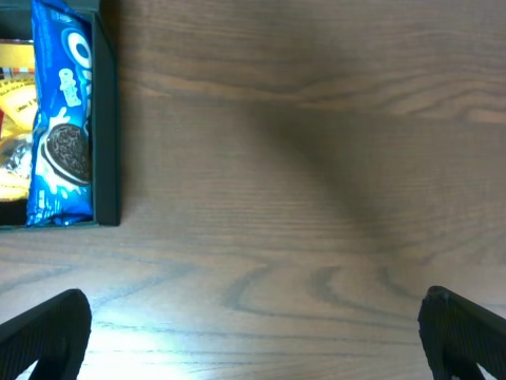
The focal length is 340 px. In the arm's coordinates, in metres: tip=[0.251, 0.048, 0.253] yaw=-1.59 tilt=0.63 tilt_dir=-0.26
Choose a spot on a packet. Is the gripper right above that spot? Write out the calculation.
Packet: at (59, 196)
Where the gripper would land: (207, 267)
Gap right in the picture ≈ -0.111 m
Gap up in the picture ≈ 0.054 m
Picture right, in the arm's axes = (cos(yaw), sin(yaw)) = (cos(-1.59), sin(-1.59)) = (-0.019, -1.000)
Picture up, in the arm's axes = (-sin(yaw), cos(yaw)) = (1.000, -0.019)
Move = gap right · picture right + gap up · picture up = -0.111 · (-0.019, -1.000) + 0.054 · (1.000, -0.019) = (0.056, 0.110) m
Target = tip + move = (0.251, 0.048) + (0.056, 0.110) = (0.307, 0.158) m
Length of the move = √(0.056² + 0.110²) = 0.123 m
Lined up (within 0.02 m)? 0.123 ≥ 0.02, so no
